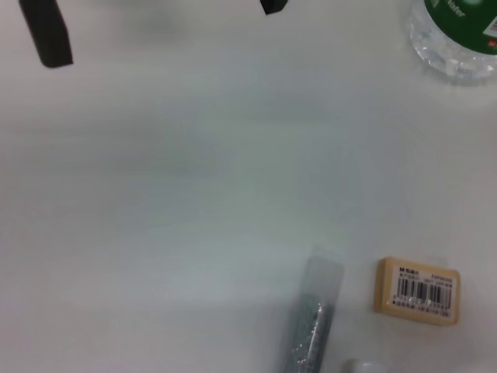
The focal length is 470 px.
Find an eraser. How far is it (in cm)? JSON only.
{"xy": [417, 288], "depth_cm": 18.7}
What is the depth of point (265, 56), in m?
0.23
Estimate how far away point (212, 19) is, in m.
0.24
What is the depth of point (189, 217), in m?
0.20
